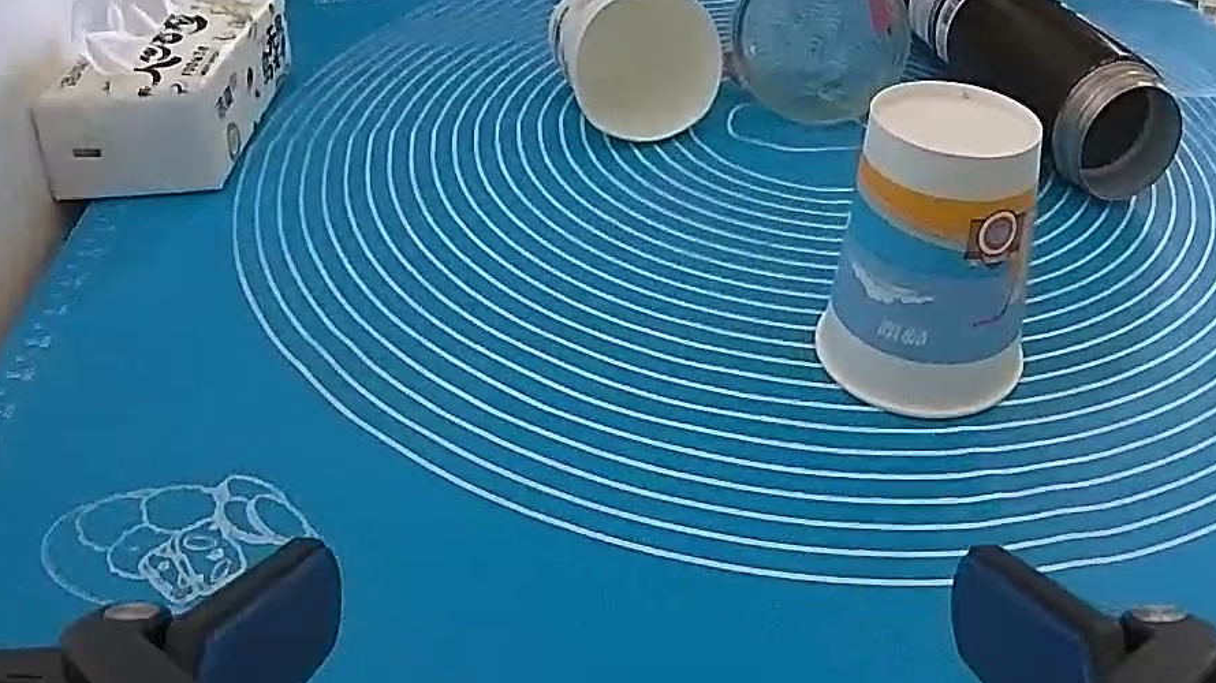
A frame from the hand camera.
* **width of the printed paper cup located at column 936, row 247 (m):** 0.056
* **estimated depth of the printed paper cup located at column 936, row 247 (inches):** 10.9
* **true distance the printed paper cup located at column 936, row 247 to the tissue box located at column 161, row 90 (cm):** 31.5
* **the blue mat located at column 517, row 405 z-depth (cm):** 30.9
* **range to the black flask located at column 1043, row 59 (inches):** 16.2
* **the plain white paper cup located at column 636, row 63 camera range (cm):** 43.1
